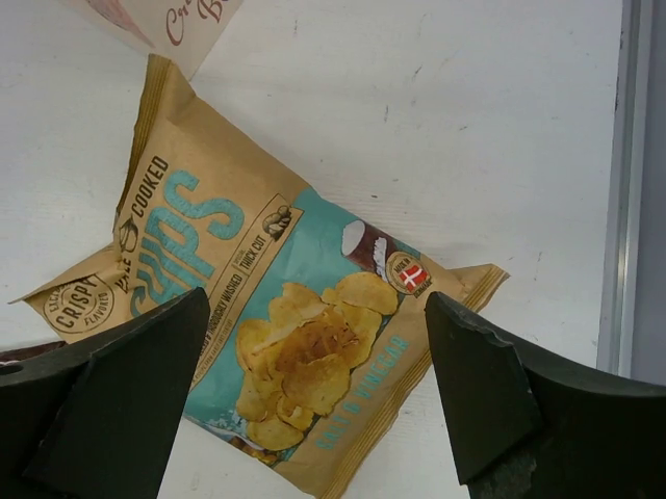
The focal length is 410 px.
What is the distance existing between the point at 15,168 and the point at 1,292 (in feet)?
0.332

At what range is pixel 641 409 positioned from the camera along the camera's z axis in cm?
4.7

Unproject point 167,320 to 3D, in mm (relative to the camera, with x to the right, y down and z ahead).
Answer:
(-46, 18, 113)

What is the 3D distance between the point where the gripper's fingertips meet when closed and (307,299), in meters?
0.087

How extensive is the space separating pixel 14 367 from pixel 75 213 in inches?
11.67

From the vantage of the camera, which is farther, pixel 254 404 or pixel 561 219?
pixel 561 219

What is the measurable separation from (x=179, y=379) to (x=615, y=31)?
0.415 meters

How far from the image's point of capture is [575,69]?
332 millimetres

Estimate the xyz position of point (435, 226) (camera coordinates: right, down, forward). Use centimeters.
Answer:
(8.2, -2.4, 32.7)

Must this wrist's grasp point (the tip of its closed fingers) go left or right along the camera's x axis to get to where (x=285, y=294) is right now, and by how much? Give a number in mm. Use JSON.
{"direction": "left", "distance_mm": 21}

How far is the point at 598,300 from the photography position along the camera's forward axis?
1.065ft

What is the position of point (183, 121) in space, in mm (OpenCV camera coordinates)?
(-91, -82, 245)

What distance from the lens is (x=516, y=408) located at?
0.078 metres

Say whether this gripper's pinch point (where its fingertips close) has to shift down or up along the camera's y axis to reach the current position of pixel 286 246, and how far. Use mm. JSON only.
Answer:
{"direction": "up", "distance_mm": 22}

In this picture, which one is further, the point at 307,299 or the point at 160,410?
the point at 307,299

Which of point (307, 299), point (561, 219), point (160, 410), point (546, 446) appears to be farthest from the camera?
point (561, 219)

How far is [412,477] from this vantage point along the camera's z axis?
31.9 centimetres

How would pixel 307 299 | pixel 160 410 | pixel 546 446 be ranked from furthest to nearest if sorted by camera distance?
pixel 307 299 → pixel 160 410 → pixel 546 446

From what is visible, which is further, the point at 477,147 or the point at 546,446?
the point at 477,147

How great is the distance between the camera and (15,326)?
324 mm

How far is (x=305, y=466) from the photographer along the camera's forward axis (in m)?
0.266

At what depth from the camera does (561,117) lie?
33.0 centimetres

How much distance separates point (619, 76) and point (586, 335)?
21.6 cm

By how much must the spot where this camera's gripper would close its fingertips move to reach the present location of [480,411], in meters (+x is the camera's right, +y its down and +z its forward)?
(0.041, 0.021, -0.052)

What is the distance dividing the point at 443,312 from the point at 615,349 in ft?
0.933

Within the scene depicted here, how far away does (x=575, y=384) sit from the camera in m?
0.068

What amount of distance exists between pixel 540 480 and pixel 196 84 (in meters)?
0.350
